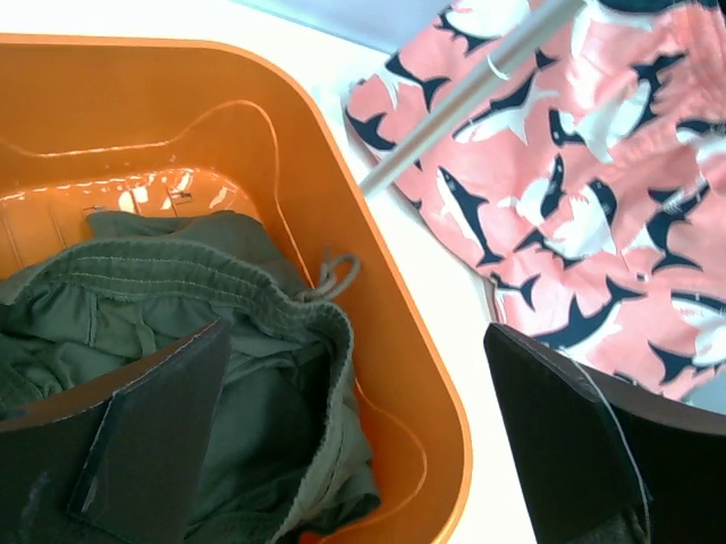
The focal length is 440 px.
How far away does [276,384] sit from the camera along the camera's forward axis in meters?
0.34

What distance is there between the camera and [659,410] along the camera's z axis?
2.98 inches

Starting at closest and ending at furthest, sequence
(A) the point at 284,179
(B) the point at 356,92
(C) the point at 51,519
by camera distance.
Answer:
(C) the point at 51,519 → (A) the point at 284,179 → (B) the point at 356,92

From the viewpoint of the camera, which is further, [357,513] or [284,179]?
[284,179]

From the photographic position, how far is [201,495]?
31.4cm

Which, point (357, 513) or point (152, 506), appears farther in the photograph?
point (357, 513)

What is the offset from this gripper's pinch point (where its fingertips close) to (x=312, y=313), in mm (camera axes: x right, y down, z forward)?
(-34, 7, 159)

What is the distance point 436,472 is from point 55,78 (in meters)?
0.37

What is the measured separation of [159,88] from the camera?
334 mm

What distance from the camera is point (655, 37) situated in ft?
1.16

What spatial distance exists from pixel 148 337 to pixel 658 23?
1.500ft

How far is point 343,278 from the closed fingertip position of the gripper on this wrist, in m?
0.19

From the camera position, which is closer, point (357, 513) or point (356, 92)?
point (357, 513)

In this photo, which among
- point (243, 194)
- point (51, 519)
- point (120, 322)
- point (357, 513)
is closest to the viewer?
point (51, 519)

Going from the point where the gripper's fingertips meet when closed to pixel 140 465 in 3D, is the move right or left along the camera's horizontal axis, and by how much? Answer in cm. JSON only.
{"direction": "left", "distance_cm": 4.4}

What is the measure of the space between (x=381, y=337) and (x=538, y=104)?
26.5 centimetres

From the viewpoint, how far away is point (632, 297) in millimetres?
507

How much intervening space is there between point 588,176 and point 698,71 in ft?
0.39

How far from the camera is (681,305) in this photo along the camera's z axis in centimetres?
49.2

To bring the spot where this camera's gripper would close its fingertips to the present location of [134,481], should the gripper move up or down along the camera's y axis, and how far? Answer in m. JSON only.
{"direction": "down", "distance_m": 0.022}

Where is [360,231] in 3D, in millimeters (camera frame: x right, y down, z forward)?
(-4, -34, 339)

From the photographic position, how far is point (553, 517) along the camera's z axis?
0.325ft

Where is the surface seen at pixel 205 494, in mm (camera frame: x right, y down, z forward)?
(-114, 158, 316)

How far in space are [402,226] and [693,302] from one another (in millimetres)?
341

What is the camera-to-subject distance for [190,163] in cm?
42.4

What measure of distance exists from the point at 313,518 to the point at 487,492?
24.0 cm

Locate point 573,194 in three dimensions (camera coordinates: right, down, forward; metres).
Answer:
(0.220, -0.086, 0.464)
